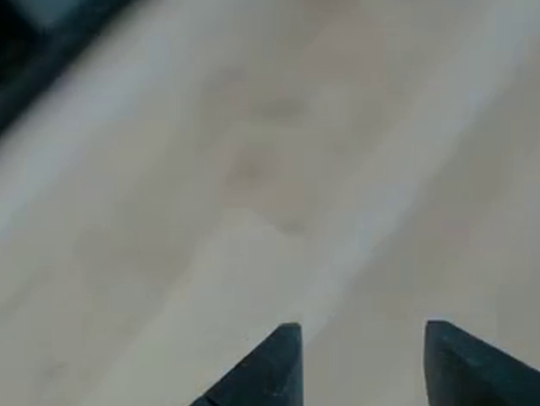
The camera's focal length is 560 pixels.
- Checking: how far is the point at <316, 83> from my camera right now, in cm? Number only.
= 40.7
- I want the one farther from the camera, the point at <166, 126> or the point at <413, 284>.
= point at <166, 126>
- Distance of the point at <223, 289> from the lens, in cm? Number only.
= 34.9
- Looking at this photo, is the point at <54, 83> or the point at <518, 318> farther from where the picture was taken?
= point at <54, 83>
